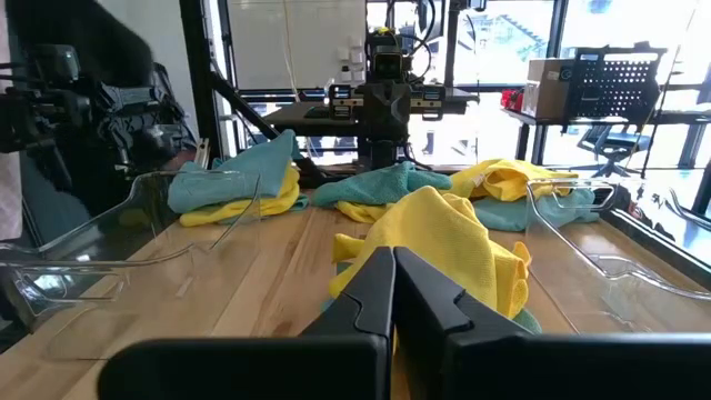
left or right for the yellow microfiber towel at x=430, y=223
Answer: right
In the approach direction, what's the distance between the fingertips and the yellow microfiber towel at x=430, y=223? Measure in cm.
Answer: 22.2 centimetres
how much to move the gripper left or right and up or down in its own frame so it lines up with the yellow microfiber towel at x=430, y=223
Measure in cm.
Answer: right by 5.5 centimetres, then down by 8.7 centimetres
